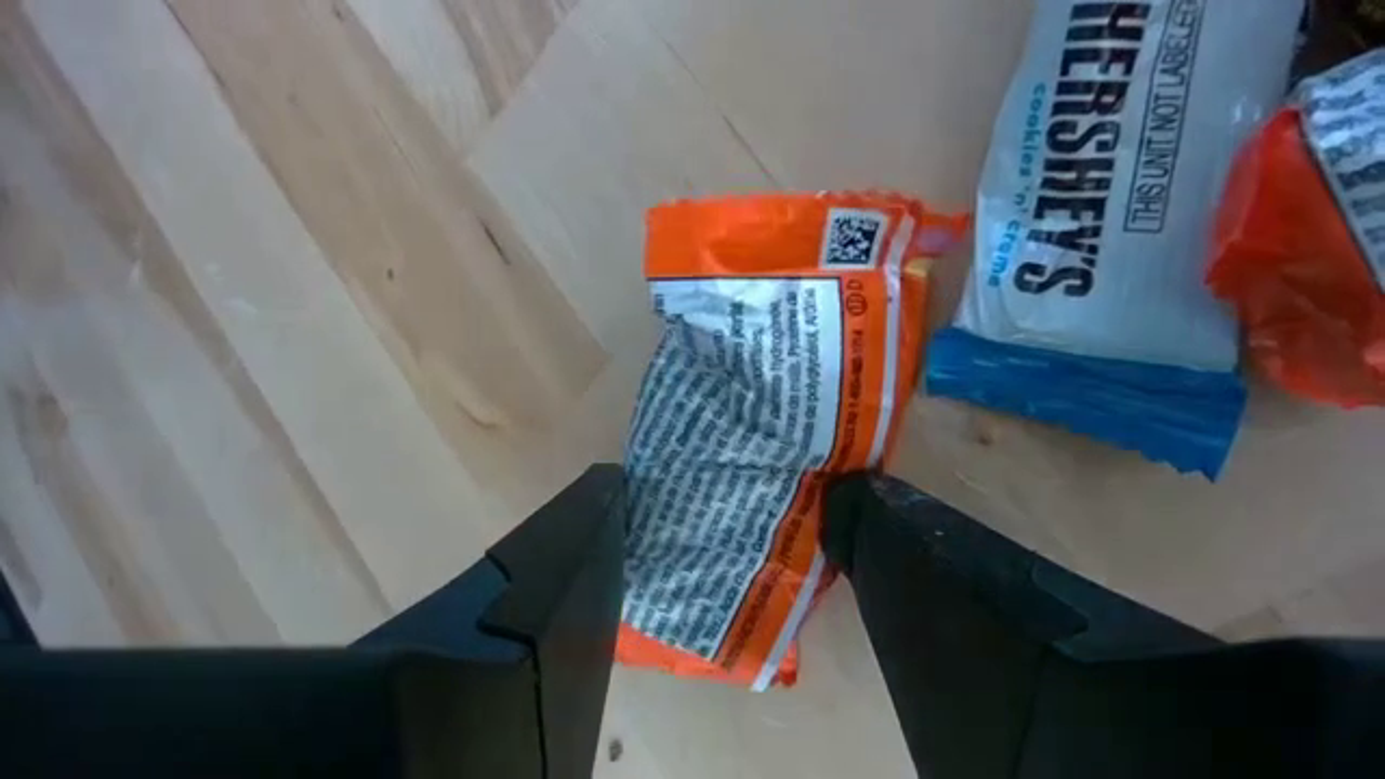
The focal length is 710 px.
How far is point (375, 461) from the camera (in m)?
0.137
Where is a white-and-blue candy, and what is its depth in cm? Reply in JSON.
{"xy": [1093, 206], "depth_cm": 6.7}
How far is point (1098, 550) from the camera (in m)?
0.083
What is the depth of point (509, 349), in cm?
11.7
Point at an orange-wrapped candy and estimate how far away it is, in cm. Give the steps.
Pixel: (745, 412)
Opposite edges: (762, 691), (807, 193)
Apparent span = sqrt((807 - 762)^2 + (691 - 193)^2) = 500 px
True span: about 6.8 cm
Distance = focal length * true span / apparent span = 710 * 6.8 / 500 = 9.7 cm
